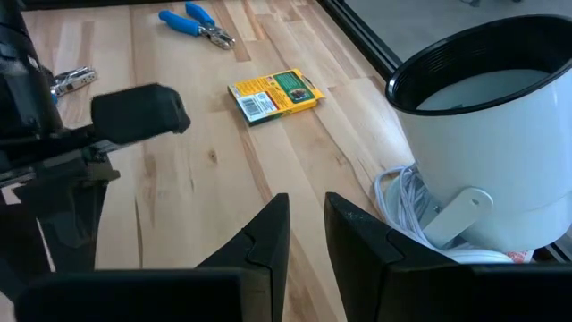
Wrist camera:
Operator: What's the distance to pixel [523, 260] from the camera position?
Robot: about 23.5 cm
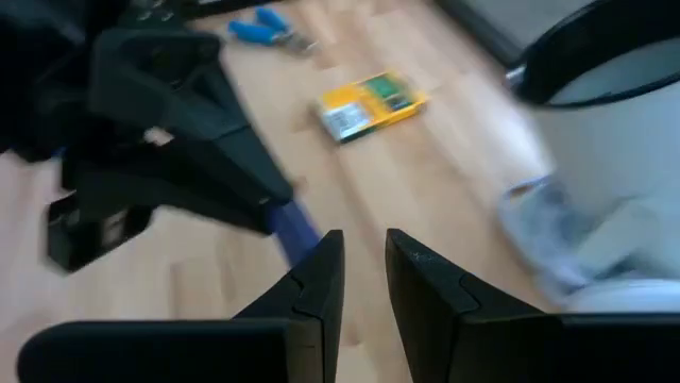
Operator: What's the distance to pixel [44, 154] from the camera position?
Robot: about 13.6 cm
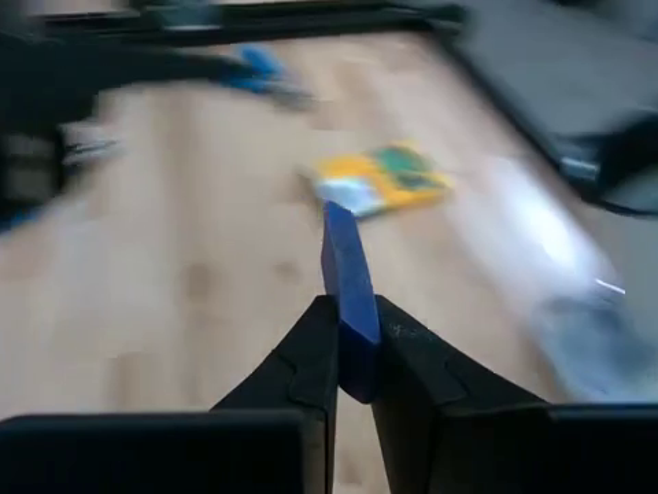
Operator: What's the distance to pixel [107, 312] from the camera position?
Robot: about 30.7 cm
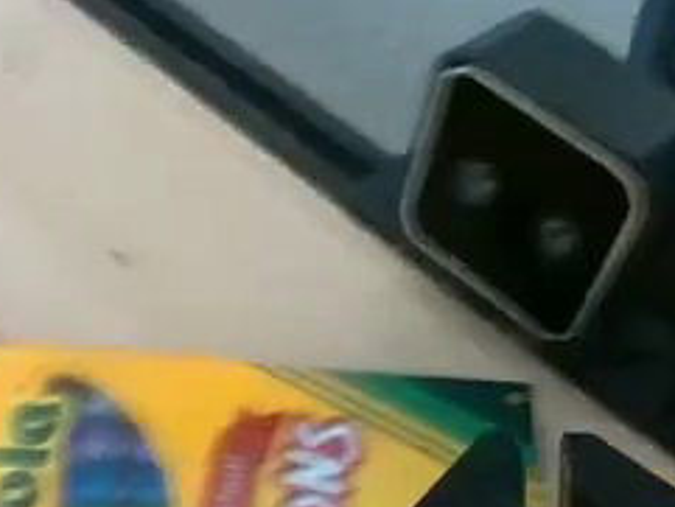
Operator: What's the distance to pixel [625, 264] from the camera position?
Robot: about 15.0 cm
